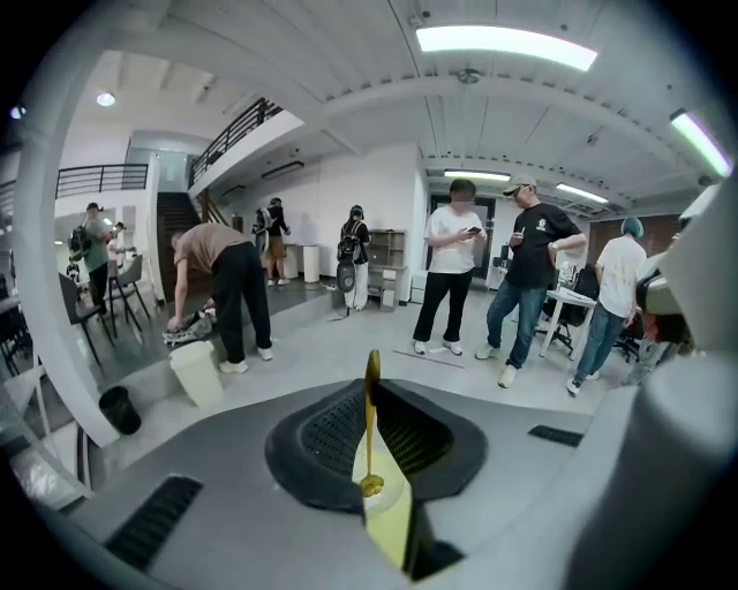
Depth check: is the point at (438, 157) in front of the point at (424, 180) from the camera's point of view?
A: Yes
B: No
A
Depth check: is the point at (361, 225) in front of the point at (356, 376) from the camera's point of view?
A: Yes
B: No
B
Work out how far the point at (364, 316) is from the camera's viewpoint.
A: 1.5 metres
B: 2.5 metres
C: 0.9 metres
B
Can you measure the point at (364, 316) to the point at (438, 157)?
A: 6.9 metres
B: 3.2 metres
B
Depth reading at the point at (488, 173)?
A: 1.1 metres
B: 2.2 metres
B
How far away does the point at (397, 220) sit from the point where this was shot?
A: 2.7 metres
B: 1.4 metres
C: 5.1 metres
A
